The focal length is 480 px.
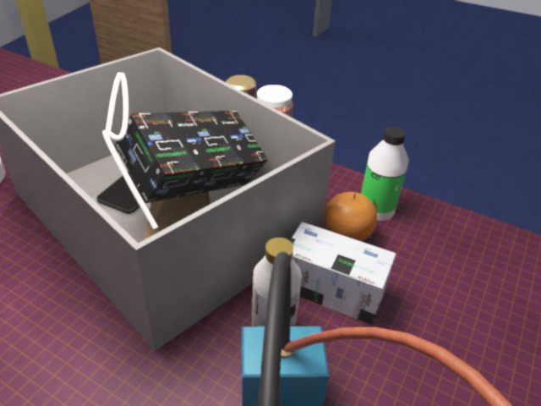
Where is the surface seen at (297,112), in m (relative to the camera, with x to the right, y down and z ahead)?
(0.159, -0.528, 2.814)

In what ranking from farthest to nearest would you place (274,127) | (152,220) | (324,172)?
(274,127) → (324,172) → (152,220)

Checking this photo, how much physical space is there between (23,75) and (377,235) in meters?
0.896

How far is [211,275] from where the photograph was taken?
0.580 meters

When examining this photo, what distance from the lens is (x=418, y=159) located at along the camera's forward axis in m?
2.487

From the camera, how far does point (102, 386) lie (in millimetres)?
534

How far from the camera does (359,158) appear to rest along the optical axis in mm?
2470

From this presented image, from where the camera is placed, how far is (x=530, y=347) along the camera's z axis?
23.79 inches

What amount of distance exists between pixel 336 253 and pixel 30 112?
50.7cm

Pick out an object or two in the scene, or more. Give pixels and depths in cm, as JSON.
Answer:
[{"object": "bottle", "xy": [386, 172], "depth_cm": 71.6}, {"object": "box", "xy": [341, 271], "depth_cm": 58.8}]

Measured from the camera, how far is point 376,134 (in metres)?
2.655

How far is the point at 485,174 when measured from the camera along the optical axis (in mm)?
2409

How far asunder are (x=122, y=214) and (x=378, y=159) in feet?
1.316

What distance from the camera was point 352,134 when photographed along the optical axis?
264.4cm

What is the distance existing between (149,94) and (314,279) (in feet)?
1.563

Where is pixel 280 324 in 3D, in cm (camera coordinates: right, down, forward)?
(0.6, 7.5, 29.8)

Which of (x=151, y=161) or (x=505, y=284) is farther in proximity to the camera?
(x=505, y=284)
